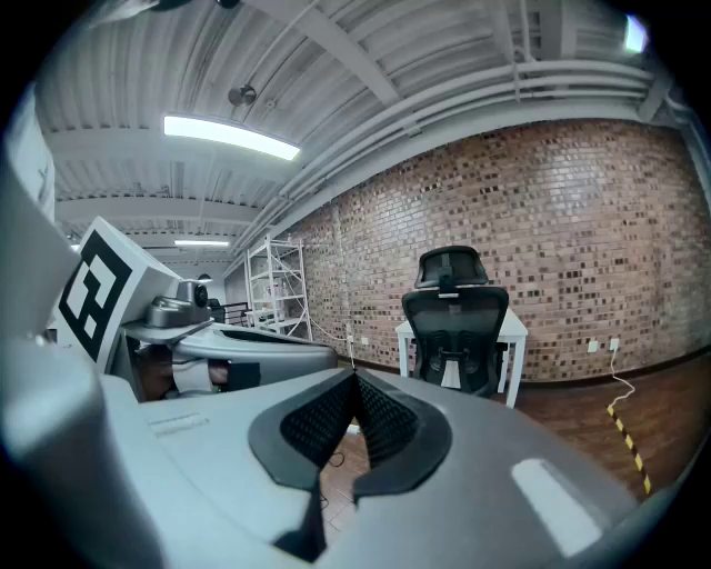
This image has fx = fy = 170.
1. Need depth of the surface at (434, 201) from the camera.
1.43 metres
2. Need depth of the surface at (486, 351) from the camera.
0.70 metres
3. Need depth of the chair at (456, 323) from the camera.
0.76 metres
4. Need depth of the surface at (442, 372) from the camera.
0.78 metres
5. Need depth of the surface at (320, 270) from the camera.
2.51 metres
6. Need depth of the surface at (373, 363) from the camera.
2.02 metres
7. The surface at (344, 230) — depth?
2.16 metres
8. Can you tell how far the surface at (382, 338) is from the camera?
1.92 metres
